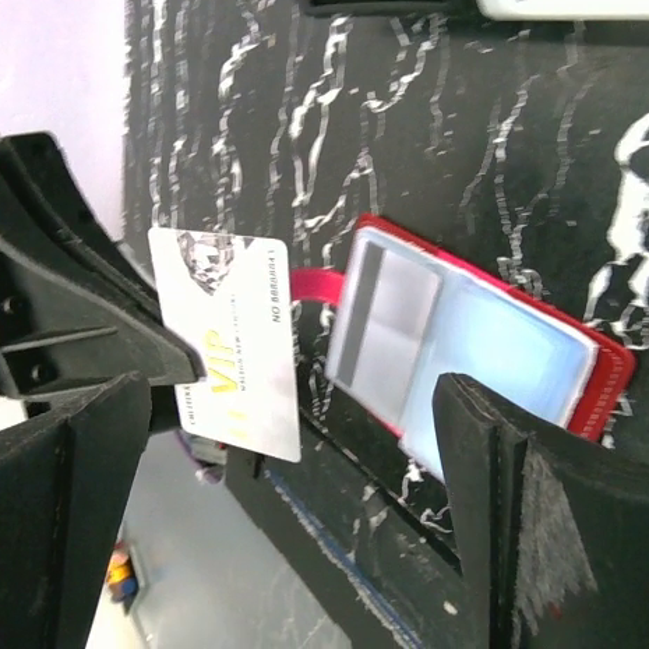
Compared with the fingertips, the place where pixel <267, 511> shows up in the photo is lower.
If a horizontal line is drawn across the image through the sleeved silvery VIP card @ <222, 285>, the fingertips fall below it.
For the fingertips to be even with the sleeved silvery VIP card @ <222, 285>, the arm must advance 4 centimeters.
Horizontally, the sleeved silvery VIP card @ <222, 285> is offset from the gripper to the left.
